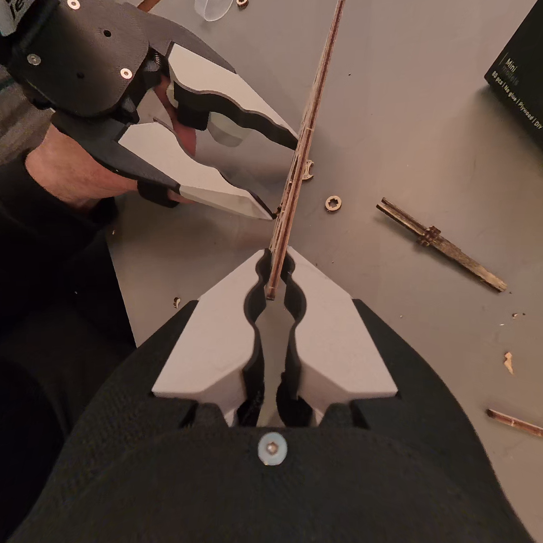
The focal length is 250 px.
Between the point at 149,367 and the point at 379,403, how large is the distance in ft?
0.20

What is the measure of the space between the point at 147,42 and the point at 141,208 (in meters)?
0.15

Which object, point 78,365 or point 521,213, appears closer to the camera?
point 521,213

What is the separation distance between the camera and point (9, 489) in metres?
0.20

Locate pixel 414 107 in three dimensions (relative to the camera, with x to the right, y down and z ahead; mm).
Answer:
(109, -125, 193)

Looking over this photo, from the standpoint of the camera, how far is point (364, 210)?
0.19m

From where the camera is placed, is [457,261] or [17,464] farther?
[17,464]

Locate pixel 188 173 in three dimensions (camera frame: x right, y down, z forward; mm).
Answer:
(-51, -60, 157)

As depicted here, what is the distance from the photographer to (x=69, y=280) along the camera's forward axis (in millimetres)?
307

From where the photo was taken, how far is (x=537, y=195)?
0.511 feet

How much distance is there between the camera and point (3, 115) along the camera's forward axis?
183.4 centimetres

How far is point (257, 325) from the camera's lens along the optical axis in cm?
20.0

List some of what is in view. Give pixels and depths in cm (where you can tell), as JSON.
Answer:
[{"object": "wooden axle", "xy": [439, 243], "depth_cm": 16.0}, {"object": "wood strip", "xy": [530, 427], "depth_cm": 13.1}, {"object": "small ring", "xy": [333, 203]}]

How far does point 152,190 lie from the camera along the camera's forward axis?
172mm

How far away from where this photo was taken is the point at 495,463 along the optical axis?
137 millimetres

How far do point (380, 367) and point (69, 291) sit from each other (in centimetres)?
35.9

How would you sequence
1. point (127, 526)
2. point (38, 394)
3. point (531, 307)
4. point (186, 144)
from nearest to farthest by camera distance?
1. point (127, 526)
2. point (531, 307)
3. point (186, 144)
4. point (38, 394)

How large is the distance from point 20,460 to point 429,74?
45.5cm
